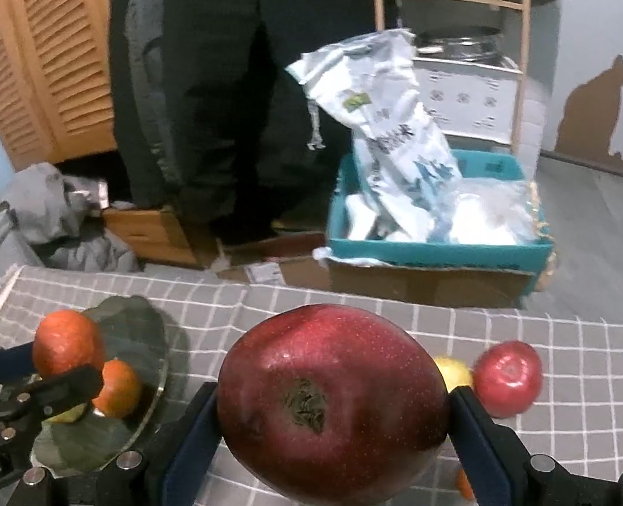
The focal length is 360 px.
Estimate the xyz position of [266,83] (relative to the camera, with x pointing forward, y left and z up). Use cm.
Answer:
(59.1, 8.5, 30.7)

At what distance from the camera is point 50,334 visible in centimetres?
14.5

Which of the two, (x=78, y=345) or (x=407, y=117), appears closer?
(x=78, y=345)

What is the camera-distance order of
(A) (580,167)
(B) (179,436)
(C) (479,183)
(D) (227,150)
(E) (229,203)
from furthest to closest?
1. (A) (580,167)
2. (E) (229,203)
3. (D) (227,150)
4. (C) (479,183)
5. (B) (179,436)

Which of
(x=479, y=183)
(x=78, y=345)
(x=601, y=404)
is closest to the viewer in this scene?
(x=78, y=345)

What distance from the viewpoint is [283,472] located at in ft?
0.266

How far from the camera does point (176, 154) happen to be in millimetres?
598

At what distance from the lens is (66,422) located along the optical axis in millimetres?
341

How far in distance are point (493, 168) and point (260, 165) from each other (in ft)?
1.536

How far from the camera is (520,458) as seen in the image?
64 millimetres

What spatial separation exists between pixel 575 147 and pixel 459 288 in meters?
1.318

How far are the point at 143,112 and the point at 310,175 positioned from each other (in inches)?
13.77

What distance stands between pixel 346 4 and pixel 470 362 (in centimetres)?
64.0

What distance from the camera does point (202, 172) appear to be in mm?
610

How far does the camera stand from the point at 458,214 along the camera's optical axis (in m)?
0.525

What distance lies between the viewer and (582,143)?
48.16 inches

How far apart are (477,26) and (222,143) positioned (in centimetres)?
66.7

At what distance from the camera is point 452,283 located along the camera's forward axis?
532 mm

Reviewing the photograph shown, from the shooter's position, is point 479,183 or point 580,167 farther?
point 580,167

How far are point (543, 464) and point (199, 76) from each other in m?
0.596

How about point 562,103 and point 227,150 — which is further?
point 562,103

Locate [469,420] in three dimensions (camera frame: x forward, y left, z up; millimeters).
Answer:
(85, -44, -46)

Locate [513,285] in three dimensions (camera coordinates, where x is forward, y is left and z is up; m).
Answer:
(0.515, -0.329, -0.046)
